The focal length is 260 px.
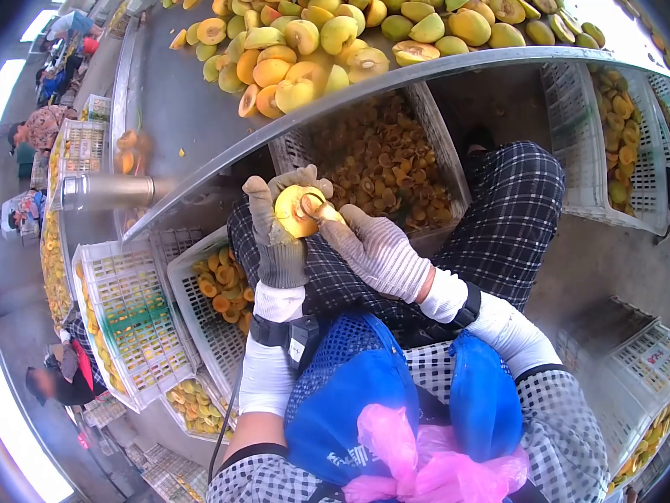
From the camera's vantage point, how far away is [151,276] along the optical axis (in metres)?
0.675

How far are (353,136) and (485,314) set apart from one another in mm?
602

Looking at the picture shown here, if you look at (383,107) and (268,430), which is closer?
(268,430)

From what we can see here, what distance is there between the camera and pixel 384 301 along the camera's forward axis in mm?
406

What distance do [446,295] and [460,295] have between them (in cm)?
1.8

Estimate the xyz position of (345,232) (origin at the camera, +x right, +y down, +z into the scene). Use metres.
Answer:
(0.011, -0.020, 0.274)

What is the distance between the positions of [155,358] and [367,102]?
1007 millimetres

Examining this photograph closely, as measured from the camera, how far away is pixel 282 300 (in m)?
0.303

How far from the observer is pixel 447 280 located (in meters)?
0.284

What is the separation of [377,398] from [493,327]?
0.171 meters

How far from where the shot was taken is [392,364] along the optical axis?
227 mm

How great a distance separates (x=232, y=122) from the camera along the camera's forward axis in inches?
16.12

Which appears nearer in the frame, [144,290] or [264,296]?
[264,296]

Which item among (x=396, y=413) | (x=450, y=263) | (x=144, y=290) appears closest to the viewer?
(x=396, y=413)

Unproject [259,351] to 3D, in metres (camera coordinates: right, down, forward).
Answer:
(-0.098, 0.129, 0.307)

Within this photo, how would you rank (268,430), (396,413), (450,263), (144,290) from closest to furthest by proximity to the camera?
1. (396,413)
2. (268,430)
3. (450,263)
4. (144,290)

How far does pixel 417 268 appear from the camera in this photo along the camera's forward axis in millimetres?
275

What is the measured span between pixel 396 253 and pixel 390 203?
35.4 centimetres

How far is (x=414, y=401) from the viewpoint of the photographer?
0.184m

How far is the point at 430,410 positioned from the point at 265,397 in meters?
0.224

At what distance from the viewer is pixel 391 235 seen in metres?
0.279

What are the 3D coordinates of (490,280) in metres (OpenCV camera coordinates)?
(0.203, 0.037, 0.290)

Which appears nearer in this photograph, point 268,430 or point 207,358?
point 268,430
